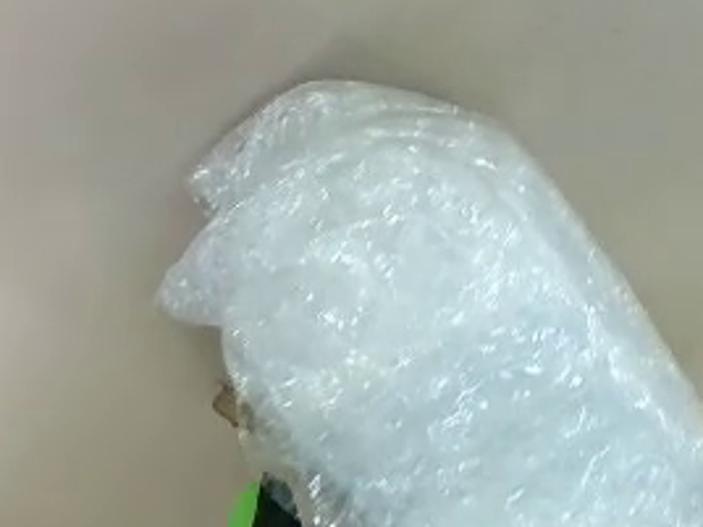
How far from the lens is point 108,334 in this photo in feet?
0.707

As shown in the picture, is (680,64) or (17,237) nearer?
(680,64)

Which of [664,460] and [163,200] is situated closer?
[664,460]

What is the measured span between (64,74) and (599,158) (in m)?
0.117

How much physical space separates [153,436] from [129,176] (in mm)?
62

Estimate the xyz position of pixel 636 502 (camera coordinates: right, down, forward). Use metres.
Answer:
(0.042, 0.036, 0.135)

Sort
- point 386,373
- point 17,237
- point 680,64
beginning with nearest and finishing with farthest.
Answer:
point 386,373, point 680,64, point 17,237

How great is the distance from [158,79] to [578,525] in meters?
0.124

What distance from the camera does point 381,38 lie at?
19.2 centimetres

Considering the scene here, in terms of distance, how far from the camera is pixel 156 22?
19.4cm

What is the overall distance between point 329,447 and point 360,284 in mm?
24

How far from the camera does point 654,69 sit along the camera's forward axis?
0.189m

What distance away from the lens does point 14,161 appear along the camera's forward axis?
0.205 m

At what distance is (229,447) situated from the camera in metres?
0.222

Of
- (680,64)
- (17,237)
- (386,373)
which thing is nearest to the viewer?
(386,373)

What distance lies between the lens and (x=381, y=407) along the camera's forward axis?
0.429ft

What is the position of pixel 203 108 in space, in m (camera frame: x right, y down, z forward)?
(-0.032, -0.032, 0.198)

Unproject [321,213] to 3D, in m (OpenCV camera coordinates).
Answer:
(-0.004, -0.007, 0.128)

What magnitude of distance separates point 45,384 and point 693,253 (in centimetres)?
15.4

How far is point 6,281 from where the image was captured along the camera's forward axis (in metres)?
0.214

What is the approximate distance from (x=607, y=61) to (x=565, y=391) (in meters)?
0.088

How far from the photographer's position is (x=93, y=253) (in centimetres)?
21.0

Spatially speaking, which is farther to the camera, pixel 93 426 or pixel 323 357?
pixel 93 426
